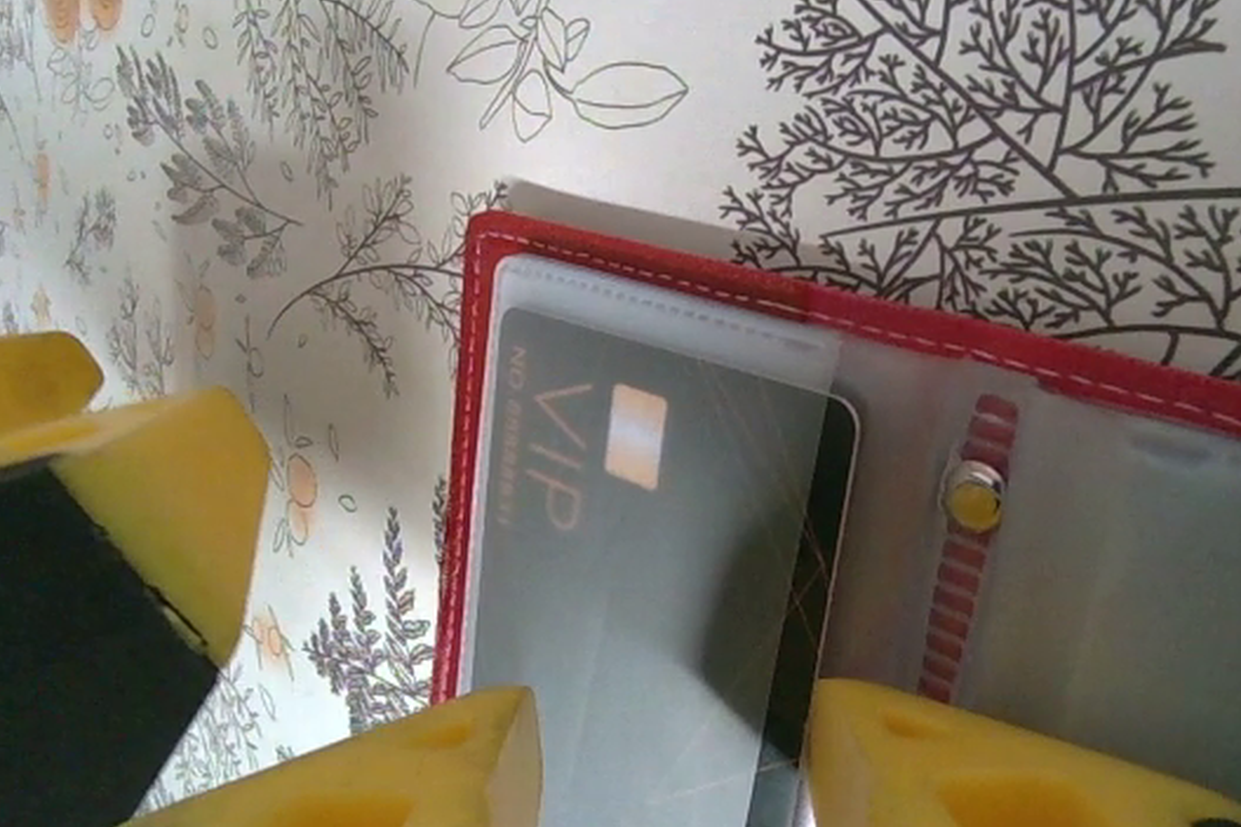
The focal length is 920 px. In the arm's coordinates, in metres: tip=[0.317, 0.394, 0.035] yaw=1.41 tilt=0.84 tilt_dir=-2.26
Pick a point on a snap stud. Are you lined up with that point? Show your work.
Snap stud: at (976, 501)
Going straight down, the gripper lands at: (772, 680)
Error right in the picture ~ 0.024 m
Error up in the picture ~ 0.024 m
Picture right, in the arm's axes = (cos(yaw), sin(yaw)) = (cos(1.41), sin(1.41)) = (0.160, 0.987)
Picture up, in the arm's axes = (-sin(yaw), cos(yaw)) = (-0.987, 0.160)
Move = error right * picture right + error up * picture up = 0.024 * (0.160, 0.987) + 0.024 * (-0.987, 0.160) = (-0.020, 0.028) m
Target = tip + move = (0.317, 0.394) + (-0.020, 0.028) = (0.297, 0.422) m
Length of the move = sqrt((-0.020)**2 + 0.028**2) = 0.034 m
Lined up (within 0.02 m)? 0.034 >= 0.02, so no
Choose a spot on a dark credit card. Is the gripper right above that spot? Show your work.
Dark credit card: at (612, 588)
Going straight down, the gripper lands at: (772, 680)
Error right in the picture ~ -0.025 m
Error up in the picture ~ 0.006 m
Picture right, in the arm's axes = (cos(yaw), sin(yaw)) = (cos(1.41), sin(1.41)) = (0.160, 0.987)
Picture up, in the arm's axes = (-sin(yaw), cos(yaw)) = (-0.987, 0.160)
Move = error right * picture right + error up * picture up = -0.025 * (0.160, 0.987) + 0.006 * (-0.987, 0.160) = (-0.010, -0.024) m
Target = tip + move = (0.317, 0.394) + (-0.010, -0.024) = (0.307, 0.370) m
Length of the move = sqrt((-0.010)**2 + (-0.024)**2) = 0.026 m
Lined up (within 0.02 m)? 0.026 >= 0.02, so no
